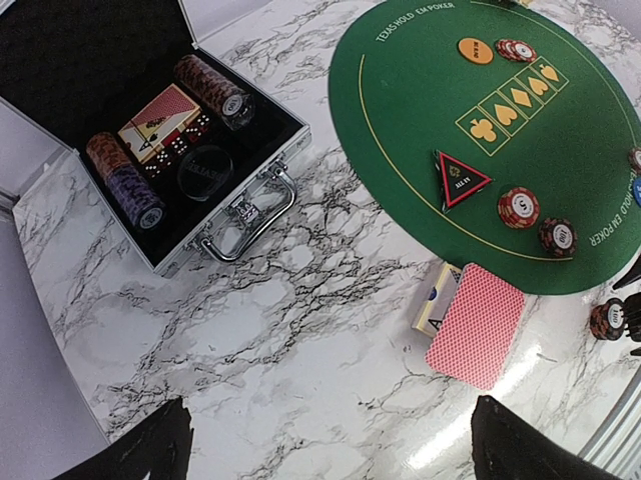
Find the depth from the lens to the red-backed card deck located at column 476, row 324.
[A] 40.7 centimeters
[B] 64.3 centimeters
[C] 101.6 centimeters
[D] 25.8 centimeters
D
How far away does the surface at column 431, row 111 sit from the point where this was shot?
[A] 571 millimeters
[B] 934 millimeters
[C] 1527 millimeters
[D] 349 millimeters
D
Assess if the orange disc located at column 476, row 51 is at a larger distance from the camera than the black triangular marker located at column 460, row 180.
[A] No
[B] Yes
B
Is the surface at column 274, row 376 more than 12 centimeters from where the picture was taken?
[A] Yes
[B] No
A
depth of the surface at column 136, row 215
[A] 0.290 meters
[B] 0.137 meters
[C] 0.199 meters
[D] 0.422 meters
A
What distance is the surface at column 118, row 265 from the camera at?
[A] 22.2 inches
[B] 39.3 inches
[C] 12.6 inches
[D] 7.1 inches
C
